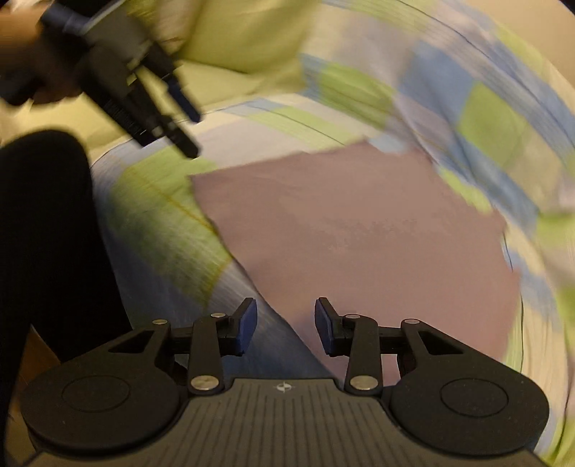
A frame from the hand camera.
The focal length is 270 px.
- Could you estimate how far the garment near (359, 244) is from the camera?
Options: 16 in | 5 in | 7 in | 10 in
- 10 in
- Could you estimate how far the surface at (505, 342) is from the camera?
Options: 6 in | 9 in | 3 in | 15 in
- 9 in
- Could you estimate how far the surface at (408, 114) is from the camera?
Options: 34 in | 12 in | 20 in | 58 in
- 20 in
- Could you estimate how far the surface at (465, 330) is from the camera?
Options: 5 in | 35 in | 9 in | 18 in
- 9 in
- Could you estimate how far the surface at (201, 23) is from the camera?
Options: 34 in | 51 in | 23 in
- 23 in
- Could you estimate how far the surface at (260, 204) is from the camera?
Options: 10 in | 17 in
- 10 in
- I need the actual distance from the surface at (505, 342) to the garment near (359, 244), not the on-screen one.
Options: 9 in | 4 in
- 9 in
